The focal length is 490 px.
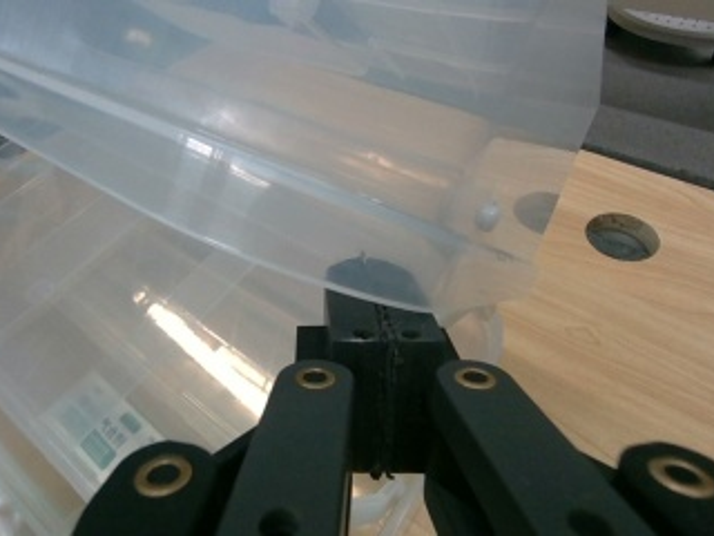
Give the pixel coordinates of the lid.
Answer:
(219, 144)

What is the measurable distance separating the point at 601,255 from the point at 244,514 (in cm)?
37.3

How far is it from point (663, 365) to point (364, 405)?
0.959 ft

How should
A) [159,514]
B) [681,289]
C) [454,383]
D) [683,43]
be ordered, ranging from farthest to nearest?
1. [683,43]
2. [681,289]
3. [454,383]
4. [159,514]

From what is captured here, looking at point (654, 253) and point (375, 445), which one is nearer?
point (375, 445)

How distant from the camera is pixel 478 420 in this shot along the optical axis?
0.07 metres

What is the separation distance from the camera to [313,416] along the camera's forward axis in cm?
6.6

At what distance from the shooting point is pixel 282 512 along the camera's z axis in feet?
0.16

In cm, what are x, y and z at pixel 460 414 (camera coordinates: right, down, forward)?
(1.4, 2.0, 6.8)

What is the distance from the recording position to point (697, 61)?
1602mm

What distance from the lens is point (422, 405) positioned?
0.09 metres

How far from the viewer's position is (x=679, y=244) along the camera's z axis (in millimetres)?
369

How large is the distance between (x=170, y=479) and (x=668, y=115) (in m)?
1.72

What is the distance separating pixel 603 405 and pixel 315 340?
10.20 inches

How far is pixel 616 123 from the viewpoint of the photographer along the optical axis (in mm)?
1437

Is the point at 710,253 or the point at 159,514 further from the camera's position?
the point at 710,253

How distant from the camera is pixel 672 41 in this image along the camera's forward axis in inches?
62.18

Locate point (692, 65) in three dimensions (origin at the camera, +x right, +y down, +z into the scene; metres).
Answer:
(1.048, -0.633, 1.587)
